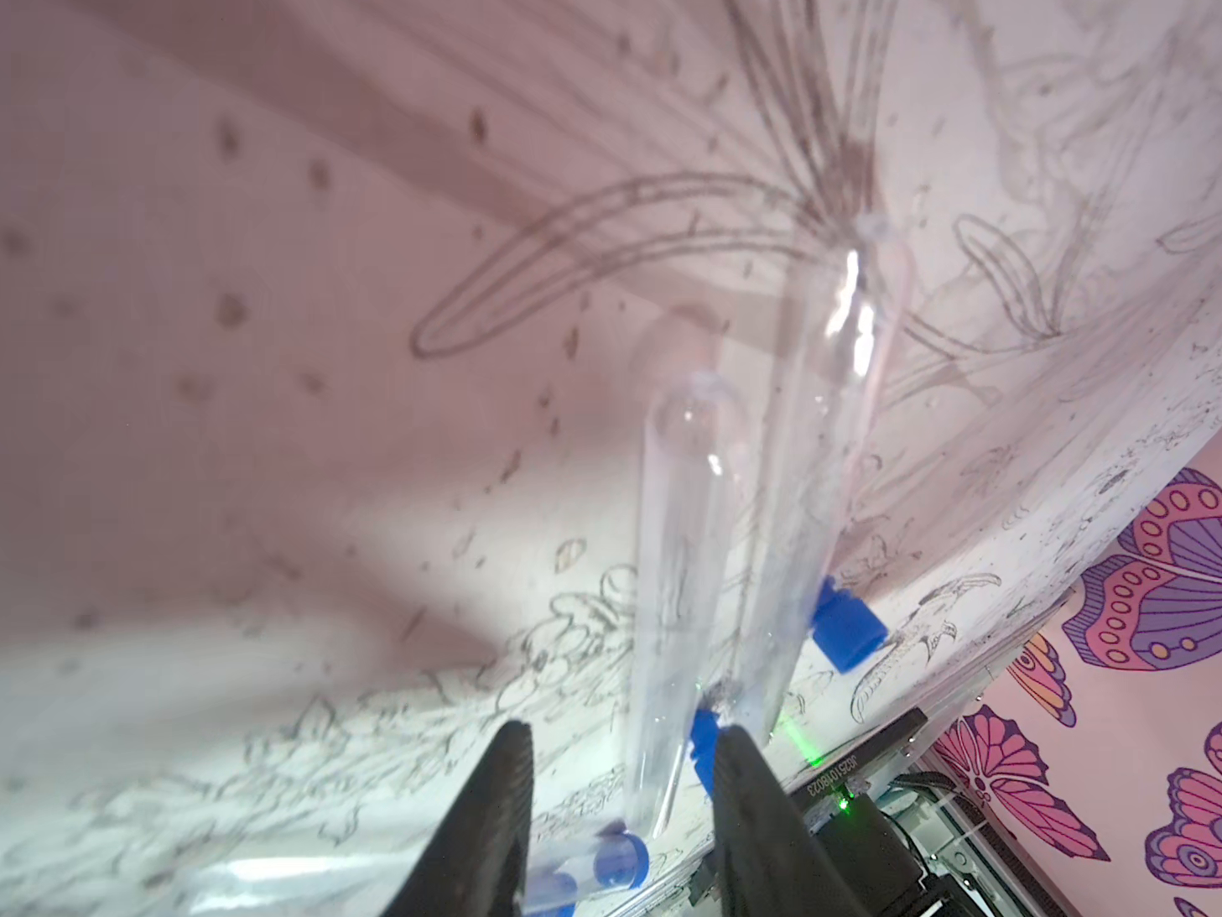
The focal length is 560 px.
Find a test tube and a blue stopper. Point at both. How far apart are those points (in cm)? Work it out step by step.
Test tube: pixel (696, 428), depth ~ 8.4 cm
Blue stopper: pixel (848, 630), depth ~ 13.7 cm
Offset in the image plane ~ 6.2 cm
Depth offset = 13.7 - 8.4 = 5.3 cm
Straight-line distance = sqrt(offset in the image plane**2 + depth offset**2) = sqrt(6.2**2 + 5.3**2) = 8.2 cm
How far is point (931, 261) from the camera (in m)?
0.09
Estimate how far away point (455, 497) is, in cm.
6.8
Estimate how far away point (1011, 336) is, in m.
0.12
